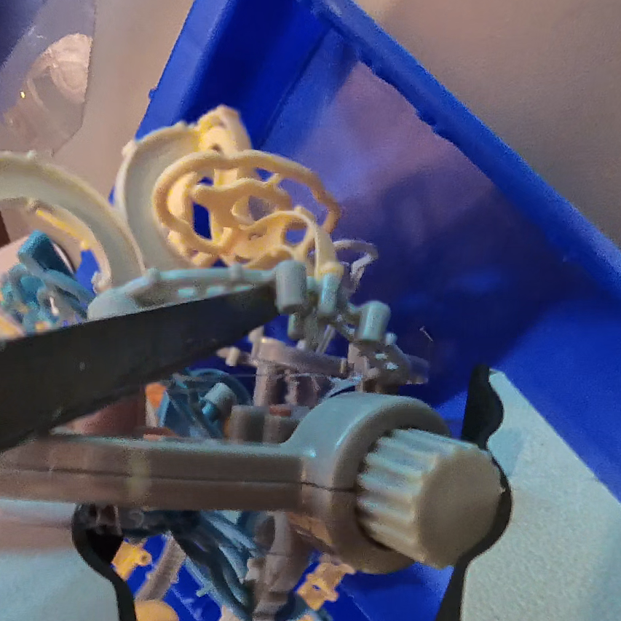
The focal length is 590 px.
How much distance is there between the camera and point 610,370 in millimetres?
213

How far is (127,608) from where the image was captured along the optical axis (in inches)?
2.70

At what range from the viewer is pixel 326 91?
260mm

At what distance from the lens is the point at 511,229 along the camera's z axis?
0.744 ft

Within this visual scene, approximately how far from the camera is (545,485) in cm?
9.5

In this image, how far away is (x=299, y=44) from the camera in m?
0.26

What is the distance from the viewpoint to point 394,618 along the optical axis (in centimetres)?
25.9

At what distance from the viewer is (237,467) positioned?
82mm

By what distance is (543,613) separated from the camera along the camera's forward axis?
0.226ft
